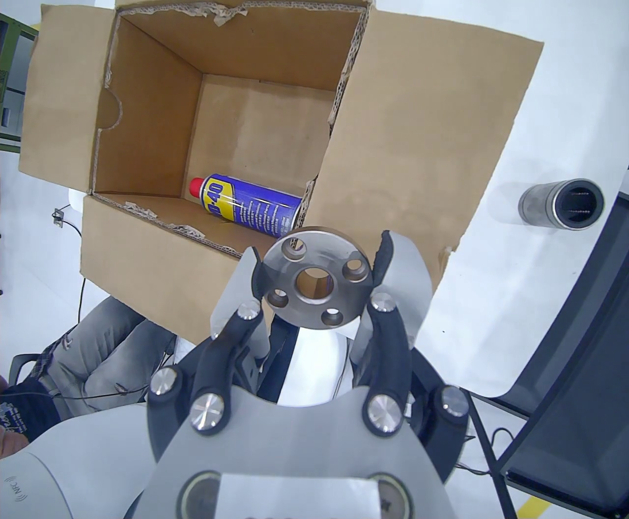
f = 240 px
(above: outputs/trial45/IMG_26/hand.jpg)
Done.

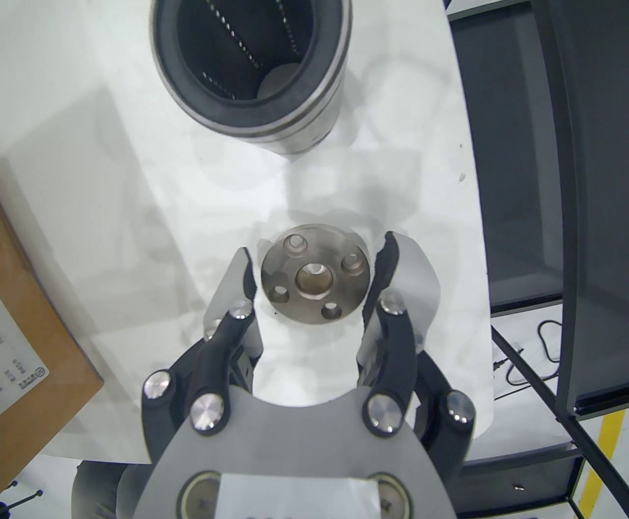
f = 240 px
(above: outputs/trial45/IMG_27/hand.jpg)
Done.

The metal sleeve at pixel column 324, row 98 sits 59 millimeters from the camera.
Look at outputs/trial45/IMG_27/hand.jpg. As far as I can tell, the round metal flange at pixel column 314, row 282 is 118 millimeters from the camera.
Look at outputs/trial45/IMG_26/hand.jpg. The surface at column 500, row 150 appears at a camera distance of 150 millimeters.
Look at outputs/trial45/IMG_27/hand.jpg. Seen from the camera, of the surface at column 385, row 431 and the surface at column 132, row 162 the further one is the surface at column 132, row 162.
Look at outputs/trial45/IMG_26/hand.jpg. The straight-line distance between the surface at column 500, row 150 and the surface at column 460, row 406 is 167 millimeters.
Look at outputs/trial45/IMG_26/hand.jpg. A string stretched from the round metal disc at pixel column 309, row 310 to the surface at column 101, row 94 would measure 372 millimeters.
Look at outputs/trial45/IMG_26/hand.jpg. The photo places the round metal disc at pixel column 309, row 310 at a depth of 116 millimeters.
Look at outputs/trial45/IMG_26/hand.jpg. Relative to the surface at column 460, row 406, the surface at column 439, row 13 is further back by 210 millimeters.
